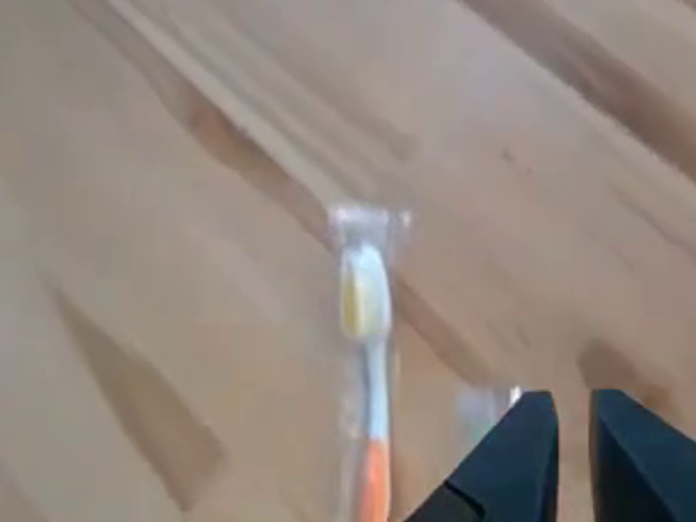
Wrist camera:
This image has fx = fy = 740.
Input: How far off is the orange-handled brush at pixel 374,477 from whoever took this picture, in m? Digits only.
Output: 0.262
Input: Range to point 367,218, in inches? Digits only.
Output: 10.8
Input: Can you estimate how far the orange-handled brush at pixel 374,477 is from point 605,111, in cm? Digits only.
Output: 14.9
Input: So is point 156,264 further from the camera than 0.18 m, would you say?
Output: Yes.
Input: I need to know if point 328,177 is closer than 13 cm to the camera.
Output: No.
